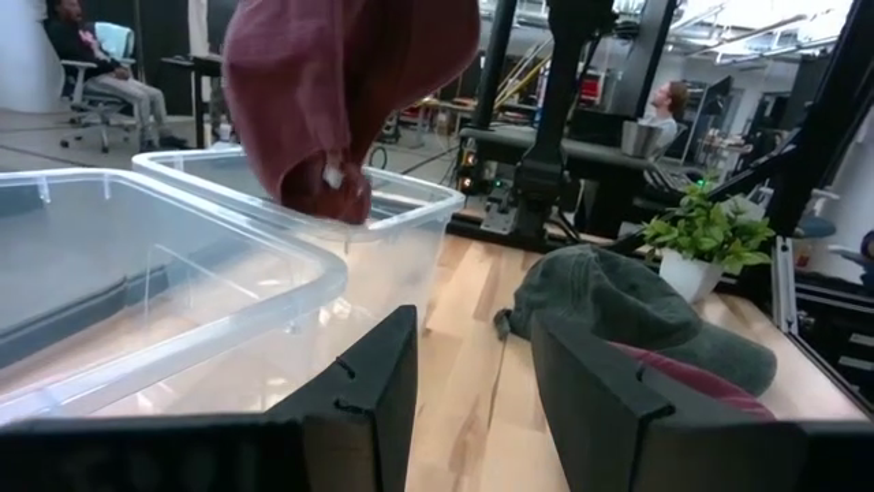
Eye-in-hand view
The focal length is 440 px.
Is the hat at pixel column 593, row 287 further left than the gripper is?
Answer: No.
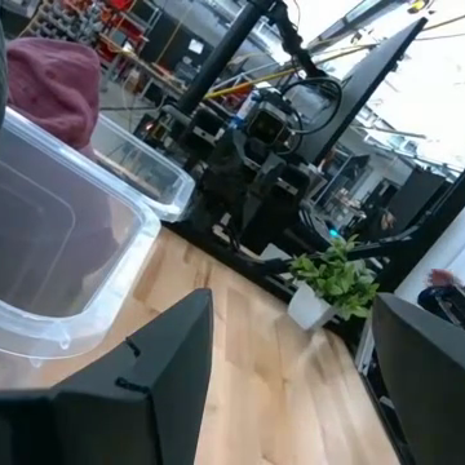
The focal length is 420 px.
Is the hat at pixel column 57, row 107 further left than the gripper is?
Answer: Yes.
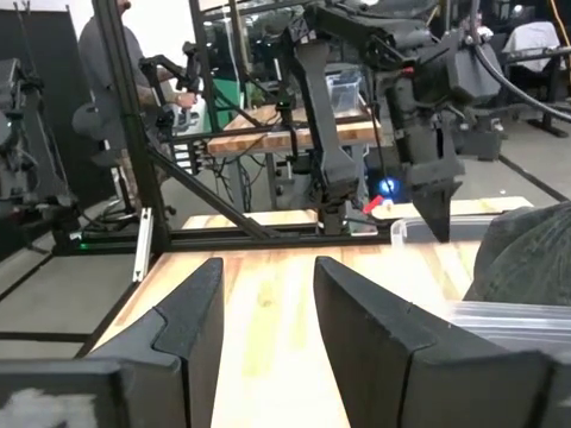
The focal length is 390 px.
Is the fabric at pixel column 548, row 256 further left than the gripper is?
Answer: No.
